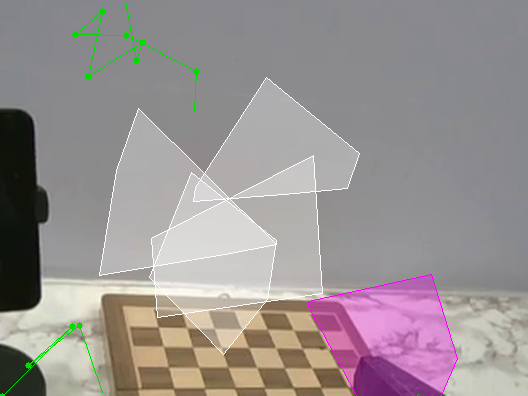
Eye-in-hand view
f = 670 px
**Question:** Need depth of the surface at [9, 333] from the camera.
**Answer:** Approximately 25.4 inches

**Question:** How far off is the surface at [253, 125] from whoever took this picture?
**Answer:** Approximately 28.8 inches

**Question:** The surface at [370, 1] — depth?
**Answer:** Approximately 27.6 inches

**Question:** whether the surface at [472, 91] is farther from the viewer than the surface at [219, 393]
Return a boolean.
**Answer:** True

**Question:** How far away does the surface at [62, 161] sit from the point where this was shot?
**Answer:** Approximately 26.8 inches

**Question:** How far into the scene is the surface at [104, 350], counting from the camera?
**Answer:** Approximately 25.7 inches

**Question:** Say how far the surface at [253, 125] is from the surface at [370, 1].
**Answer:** Approximately 6.5 inches

